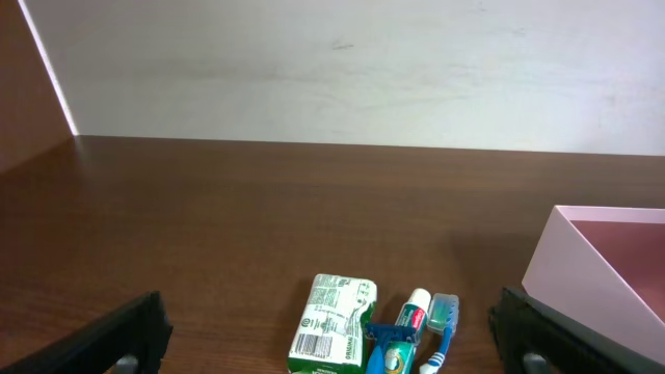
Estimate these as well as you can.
> With 200 millimeters more along my pointing direction, would I still be short of the toothbrush at [444, 306]? Return JSON.
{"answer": false}
> left or right of the jaws: the toothbrush at [444, 306]
Return JSON.
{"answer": "right"}
> In the picture from the camera on the wrist, what's the up/down difference between the toothbrush at [444, 306] and the gripper's direction line, in mm? Return JSON. Use signs: + is down.
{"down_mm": 146}
